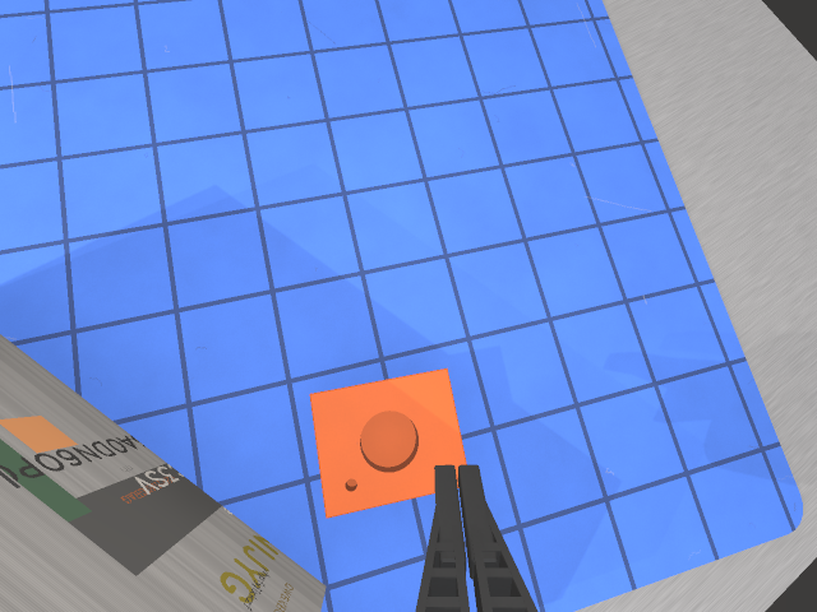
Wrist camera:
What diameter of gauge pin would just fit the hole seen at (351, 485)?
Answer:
About 5 mm
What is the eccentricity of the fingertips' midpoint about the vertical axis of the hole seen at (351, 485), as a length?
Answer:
About 37 mm
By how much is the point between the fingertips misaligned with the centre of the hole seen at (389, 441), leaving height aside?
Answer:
About 17 mm
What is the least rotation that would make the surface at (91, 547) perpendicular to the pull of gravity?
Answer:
About 90 deg
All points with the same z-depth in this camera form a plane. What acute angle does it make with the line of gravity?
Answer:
About 77 deg
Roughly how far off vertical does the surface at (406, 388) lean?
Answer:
About 90 deg
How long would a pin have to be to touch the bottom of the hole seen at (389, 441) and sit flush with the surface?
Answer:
About 11 mm
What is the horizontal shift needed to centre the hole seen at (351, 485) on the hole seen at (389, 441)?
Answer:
About 24 mm
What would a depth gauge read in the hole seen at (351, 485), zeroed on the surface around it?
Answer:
About 8 mm
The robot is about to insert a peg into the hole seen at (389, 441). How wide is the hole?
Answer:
About 26 mm
